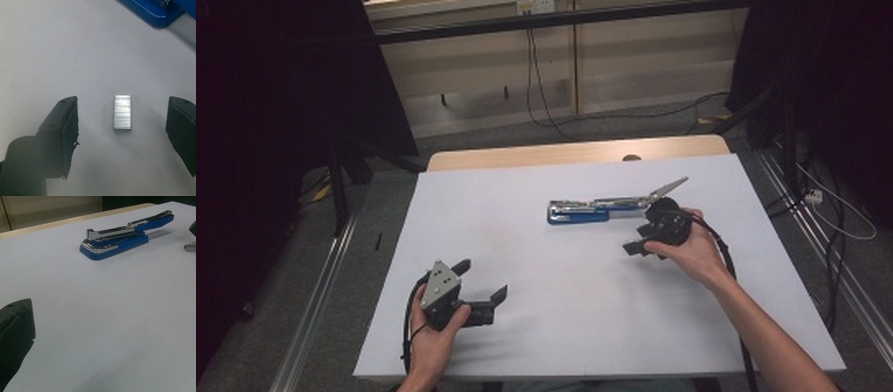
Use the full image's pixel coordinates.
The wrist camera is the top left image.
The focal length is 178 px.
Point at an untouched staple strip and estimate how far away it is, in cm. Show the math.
Position in the image: (122, 112)
Endpoints: (122, 96), (122, 129)
Size in the image = 129 - 96 = 33 px
True size ≈ 2.4 cm
Distance = focal length * true size / size in the image = 178 * 2.4 / 33 = 12.9 cm
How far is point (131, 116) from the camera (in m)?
0.129
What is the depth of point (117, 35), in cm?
15.3
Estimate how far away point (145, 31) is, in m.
0.150
